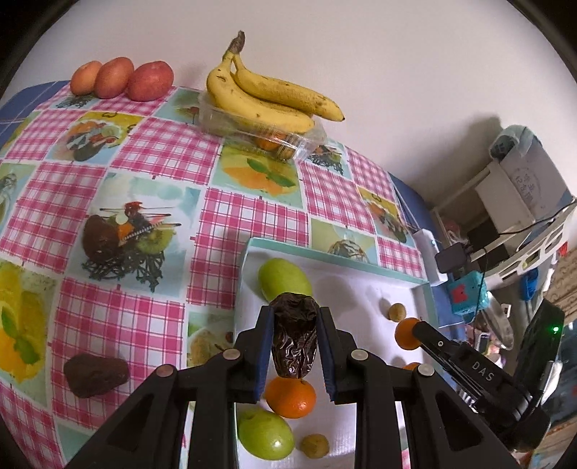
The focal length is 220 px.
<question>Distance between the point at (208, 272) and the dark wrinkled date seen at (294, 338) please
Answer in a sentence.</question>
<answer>Between the point at (208, 272) and the dark wrinkled date seen at (294, 338), the distance is 10.7 cm.</answer>
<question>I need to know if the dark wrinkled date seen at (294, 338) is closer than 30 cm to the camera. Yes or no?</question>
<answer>Yes</answer>
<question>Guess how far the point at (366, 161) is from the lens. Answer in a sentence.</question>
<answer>From the lens, the point at (366, 161) is about 45.0 cm away.</answer>
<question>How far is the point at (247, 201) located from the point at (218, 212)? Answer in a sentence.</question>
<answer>Going straight from the point at (247, 201) to the point at (218, 212) covers 3.7 cm.</answer>
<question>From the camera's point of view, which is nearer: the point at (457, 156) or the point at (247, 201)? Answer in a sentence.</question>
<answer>Of the two, the point at (457, 156) and the point at (247, 201), the one nearest the camera is the point at (247, 201).</answer>
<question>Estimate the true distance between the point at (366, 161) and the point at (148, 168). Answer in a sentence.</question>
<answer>The distance separating the point at (366, 161) and the point at (148, 168) is roughly 43.2 cm.</answer>
